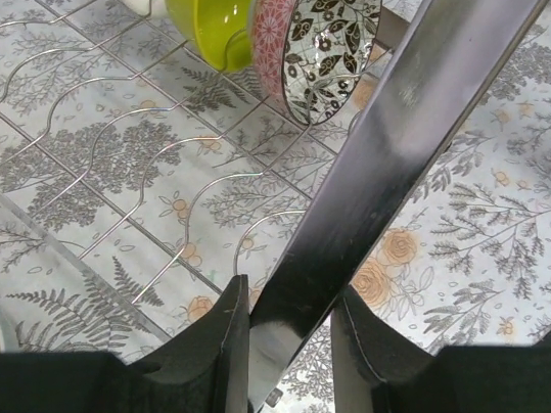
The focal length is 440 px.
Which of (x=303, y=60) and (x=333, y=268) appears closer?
(x=333, y=268)

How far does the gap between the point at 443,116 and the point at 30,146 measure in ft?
1.111

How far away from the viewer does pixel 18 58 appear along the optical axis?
1.245ft

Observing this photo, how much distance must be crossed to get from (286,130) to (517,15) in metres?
0.299

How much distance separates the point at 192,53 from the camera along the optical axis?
0.398 m

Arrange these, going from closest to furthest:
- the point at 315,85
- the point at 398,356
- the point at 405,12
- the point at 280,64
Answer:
1. the point at 398,356
2. the point at 280,64
3. the point at 315,85
4. the point at 405,12

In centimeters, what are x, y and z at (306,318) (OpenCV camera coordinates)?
(0.8, 3.1, 11.9)

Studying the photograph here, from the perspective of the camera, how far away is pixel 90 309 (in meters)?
0.291

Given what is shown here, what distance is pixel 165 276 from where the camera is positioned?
0.305 m

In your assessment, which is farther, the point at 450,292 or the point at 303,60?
the point at 450,292

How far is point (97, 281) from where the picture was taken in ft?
0.982

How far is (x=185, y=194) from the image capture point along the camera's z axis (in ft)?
1.097

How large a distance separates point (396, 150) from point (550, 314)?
302 mm

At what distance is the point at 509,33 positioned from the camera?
74mm

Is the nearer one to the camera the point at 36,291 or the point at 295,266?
the point at 295,266

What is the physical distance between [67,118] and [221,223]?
5.92 inches

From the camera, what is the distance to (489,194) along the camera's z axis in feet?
1.168

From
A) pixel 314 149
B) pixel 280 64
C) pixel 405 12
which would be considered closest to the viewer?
pixel 280 64

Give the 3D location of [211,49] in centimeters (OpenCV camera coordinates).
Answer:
(-4.1, -10.2, 29.3)

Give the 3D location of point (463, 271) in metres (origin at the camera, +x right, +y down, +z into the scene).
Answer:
(0.143, 0.049, 0.323)

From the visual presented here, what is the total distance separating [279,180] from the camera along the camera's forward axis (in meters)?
0.346

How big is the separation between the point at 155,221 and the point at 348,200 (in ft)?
0.809

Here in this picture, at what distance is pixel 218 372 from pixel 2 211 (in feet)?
1.006
